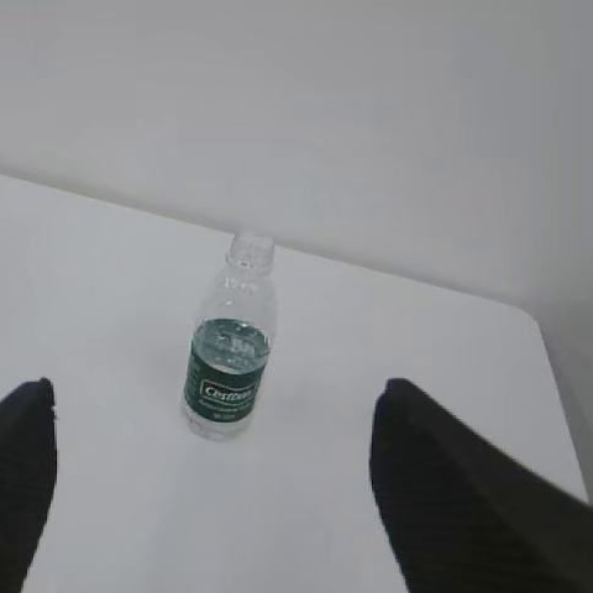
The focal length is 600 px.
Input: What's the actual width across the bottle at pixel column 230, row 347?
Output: 5.9 centimetres
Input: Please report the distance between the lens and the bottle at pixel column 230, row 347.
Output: 42.4 centimetres
